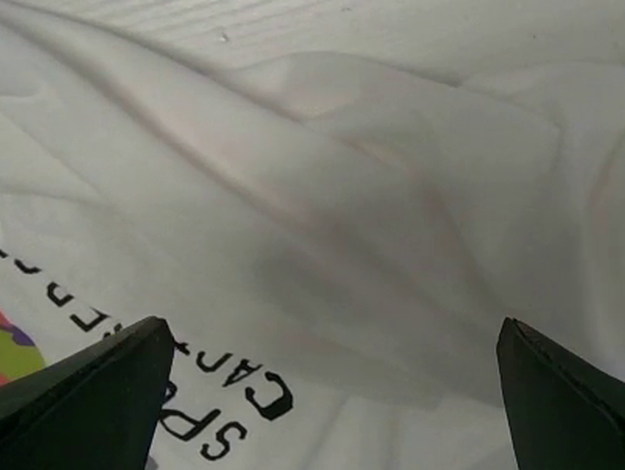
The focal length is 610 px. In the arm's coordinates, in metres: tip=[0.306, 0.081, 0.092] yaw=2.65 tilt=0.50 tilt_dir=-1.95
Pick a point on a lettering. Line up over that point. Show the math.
Lettering: at (227, 430)
Where the gripper would land: (356, 230)
Gap right in the image ≈ -0.055 m
Gap up in the image ≈ -0.094 m
Image right, in the arm's axes = (cos(yaw), sin(yaw)) = (cos(2.65), sin(2.65)) = (-0.882, 0.472)
Image up, in the arm's axes = (-sin(yaw), cos(yaw)) = (-0.472, -0.882)
Move = gap right × image right + gap up × image up = -0.055 × (-0.882, 0.472) + (-0.094) × (-0.472, -0.882) = (0.093, 0.057) m
Goal = tip + move = (0.306, 0.081) + (0.093, 0.057) = (0.399, 0.138) m
Length of the move = √(0.093² + 0.057²) = 0.109 m
Lined up already (within 0.02 m)? 0.109 ≥ 0.02, so no
